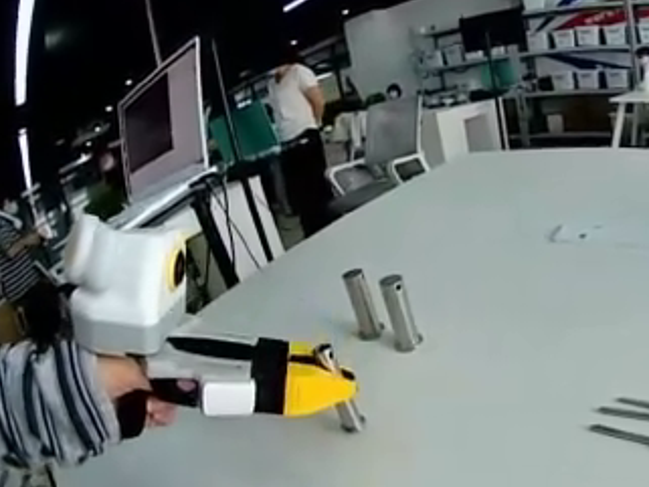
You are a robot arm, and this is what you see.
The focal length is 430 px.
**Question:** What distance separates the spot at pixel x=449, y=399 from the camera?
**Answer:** 27.8 cm

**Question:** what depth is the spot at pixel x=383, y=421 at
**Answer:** 28.2 cm

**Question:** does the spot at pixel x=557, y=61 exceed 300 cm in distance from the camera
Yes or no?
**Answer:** yes

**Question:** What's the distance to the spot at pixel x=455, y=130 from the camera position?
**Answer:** 360.0 cm

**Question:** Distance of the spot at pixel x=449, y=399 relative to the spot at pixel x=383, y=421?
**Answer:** 5.1 cm

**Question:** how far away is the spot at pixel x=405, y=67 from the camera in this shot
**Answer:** 602.2 cm

